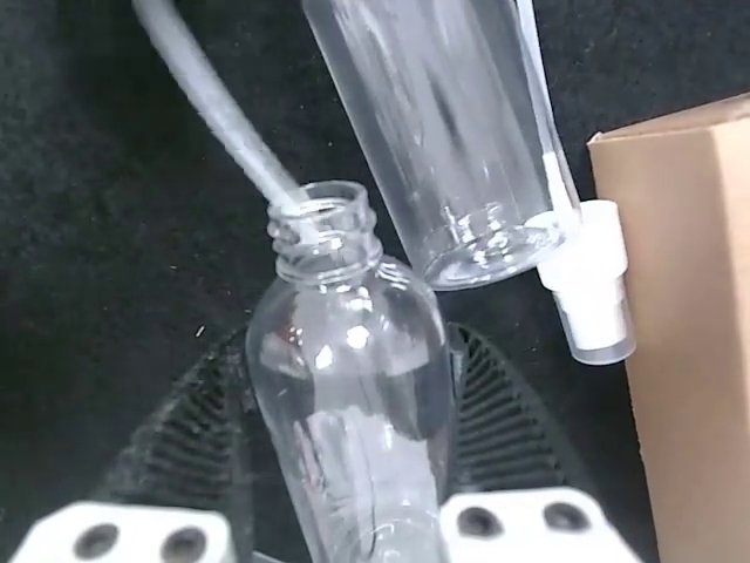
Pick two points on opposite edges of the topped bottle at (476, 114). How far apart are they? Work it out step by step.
True span ~ 4.6 cm
Edges: (365, 152), (541, 93)
Span in the image = sqrt((541 - 365)**2 + (152 - 93)**2) = 186 px
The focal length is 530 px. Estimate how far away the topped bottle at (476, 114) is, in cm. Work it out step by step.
Distance = focal length * true span / span in the image = 530 * 4.6 / 186 = 13.1 cm
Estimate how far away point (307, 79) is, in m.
0.137
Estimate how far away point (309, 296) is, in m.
0.123
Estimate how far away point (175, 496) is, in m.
0.085
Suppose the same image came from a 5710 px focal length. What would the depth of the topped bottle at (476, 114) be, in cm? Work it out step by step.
Distance = focal length * true span / span in the image = 5710 * 4.6 / 186 = 141.2 cm
